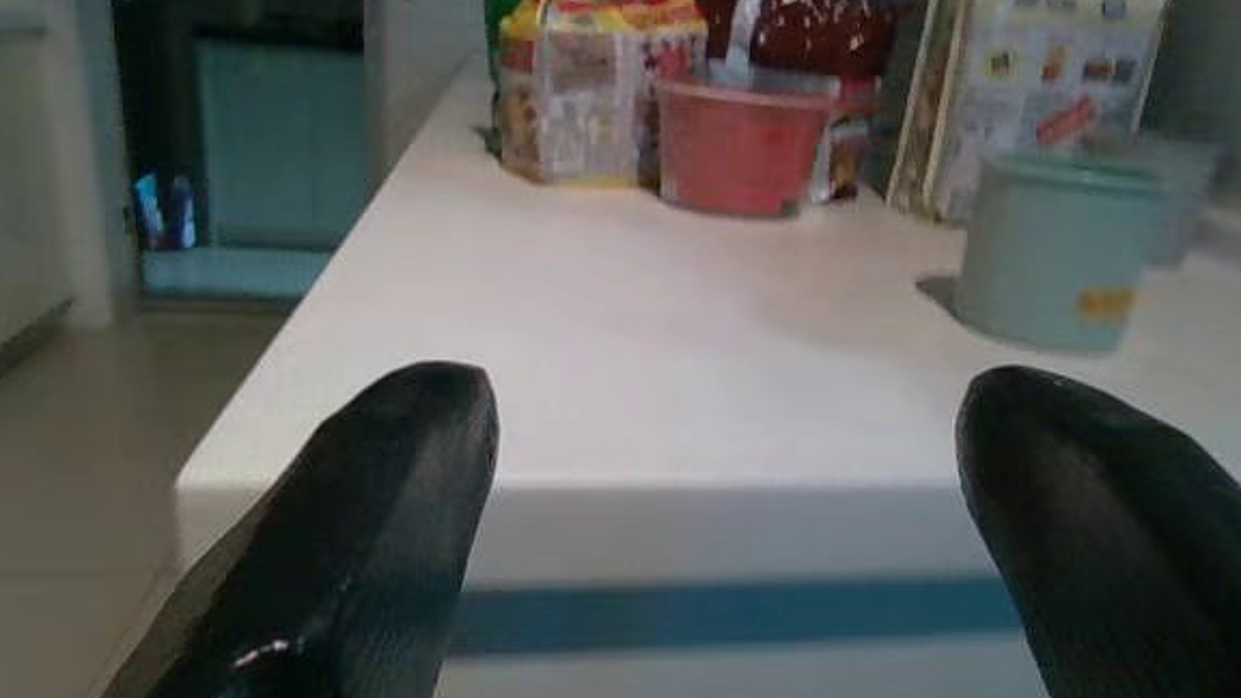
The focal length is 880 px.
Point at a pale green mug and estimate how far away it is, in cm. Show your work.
Position in the image: (1058, 250)
Edge pixels: (969, 228), (1145, 269)
Apparent span = sqrt((1145 - 969)^2 + (269 - 228)^2) = 181 px
Actual span: about 7.6 cm
Distance from the camera = focal length * actual span / apparent span = 880 * 7.6 / 181 = 37.0 cm
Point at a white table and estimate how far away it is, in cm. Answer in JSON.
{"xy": [679, 382], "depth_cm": 32.0}
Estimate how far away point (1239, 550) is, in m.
0.064
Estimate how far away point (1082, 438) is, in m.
0.080
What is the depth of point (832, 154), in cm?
67.2
